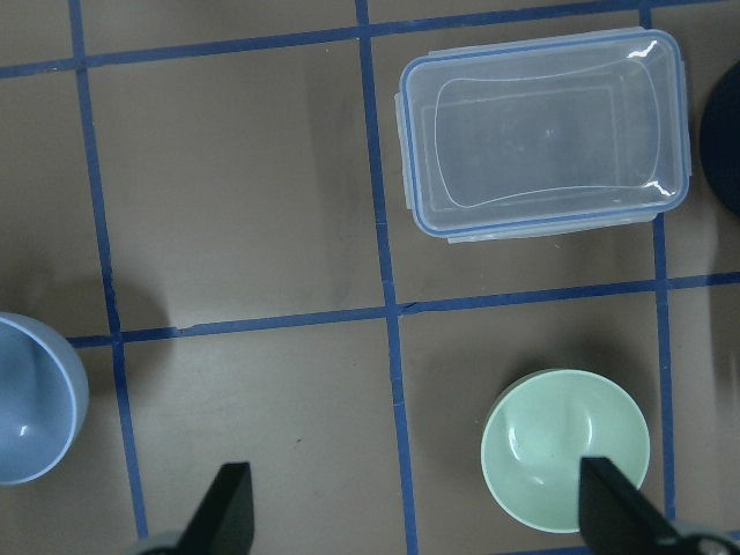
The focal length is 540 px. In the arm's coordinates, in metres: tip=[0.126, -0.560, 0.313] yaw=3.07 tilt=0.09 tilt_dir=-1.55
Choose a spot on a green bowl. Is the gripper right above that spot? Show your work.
Green bowl: pixel (556, 416)
Spot straight below the gripper: (390, 333)
Gap right in the picture ≈ 0.145 m
Gap up in the picture ≈ -0.078 m
Picture right, in the arm's axes = (cos(yaw), sin(yaw)) = (cos(3.07), sin(3.07)) = (-0.997, 0.072)
Picture up, in the arm's axes = (-sin(yaw), cos(yaw)) = (-0.072, -0.997)
Move = gap right * picture right + gap up * picture up = 0.145 * (-0.997, 0.072) + (-0.078) * (-0.072, -0.997) = (-0.139, 0.088) m
New position = tip + move = (0.126, -0.560) + (-0.139, 0.088) = (-0.013, -0.472) m
Distance to move = sqrt((-0.139)^2 + 0.088^2) = 0.165 m
Lined up (within 0.02 m)? 0.165 >= 0.02, so no
